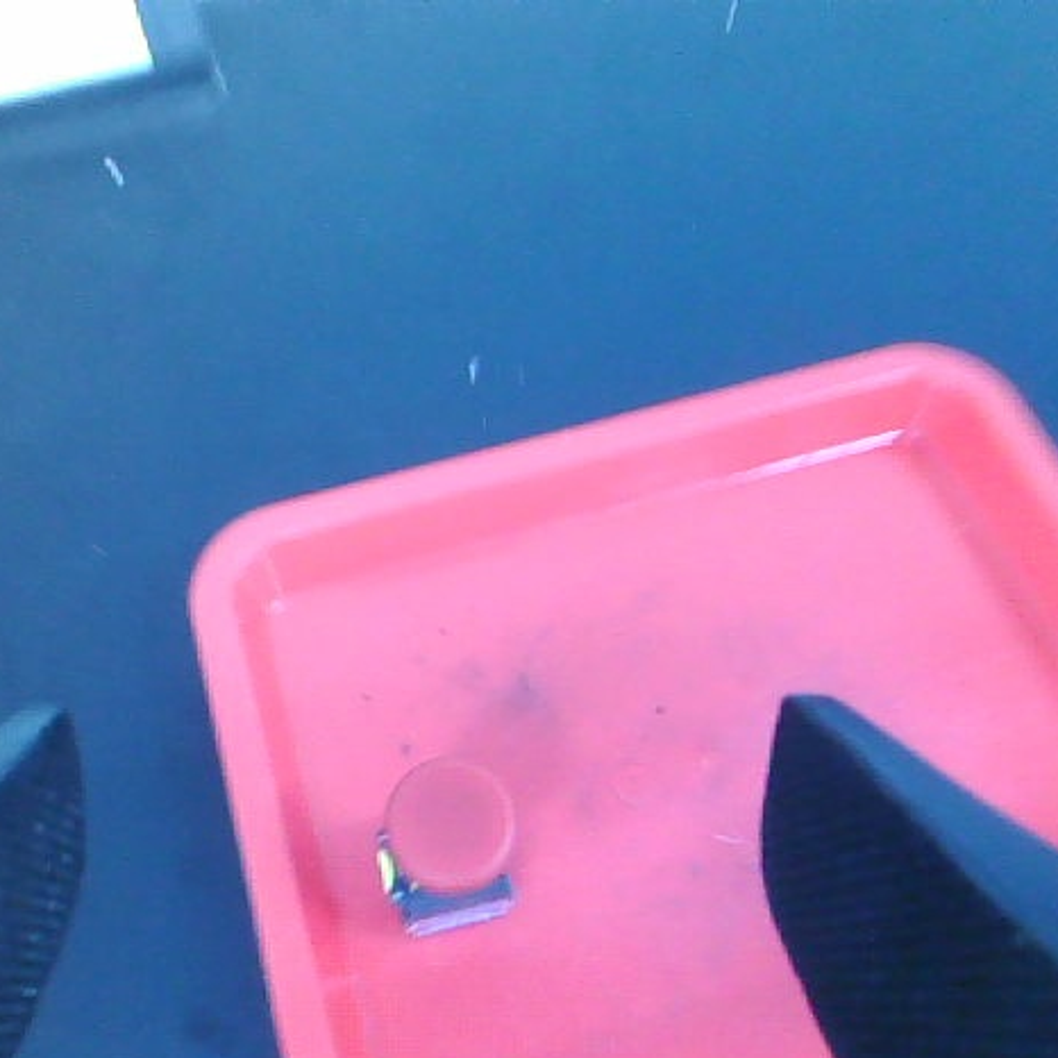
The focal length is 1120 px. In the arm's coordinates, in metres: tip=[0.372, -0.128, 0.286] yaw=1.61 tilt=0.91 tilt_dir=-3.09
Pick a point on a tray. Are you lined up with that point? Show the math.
Tray: pixel (584, 611)
Where the gripper would land, going straight down: (426, 1032)
Gap right in the image ≈ 0.062 m
Gap up in the image ≈ 0.149 m
Image right, in the arm's axes = (cos(yaw), sin(yaw)) = (cos(1.61), sin(1.61)) = (-0.039, 0.999)
Image up, in the arm's axes = (-sin(yaw), cos(yaw)) = (-0.999, -0.039)
Move = gap right × image right + gap up × image up = 0.062 × (-0.039, 0.999) + 0.149 × (-0.999, -0.039) = (-0.151, 0.056) m
New position = tip + move = (0.372, -0.128) + (-0.151, 0.056) = (0.221, -0.072) m
Distance to move = √((-0.151)² + 0.056²) = 0.161 m
Lined up (within 0.02 m)? 0.161 ≥ 0.02, so no
